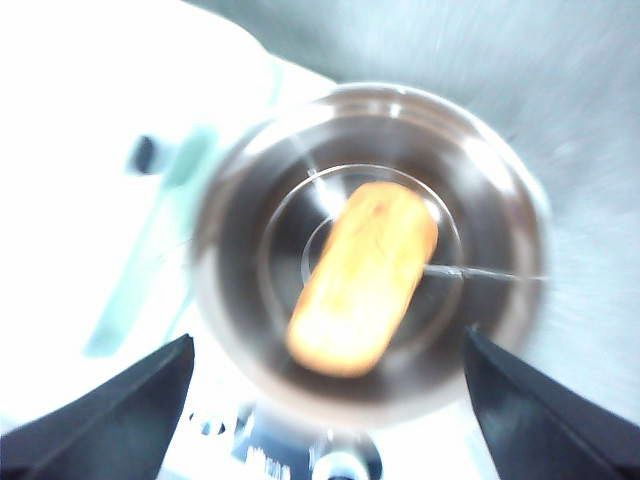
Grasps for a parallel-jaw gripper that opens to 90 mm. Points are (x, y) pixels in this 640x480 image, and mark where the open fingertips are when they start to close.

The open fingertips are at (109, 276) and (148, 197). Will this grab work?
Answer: No

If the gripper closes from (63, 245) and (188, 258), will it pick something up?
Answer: Yes

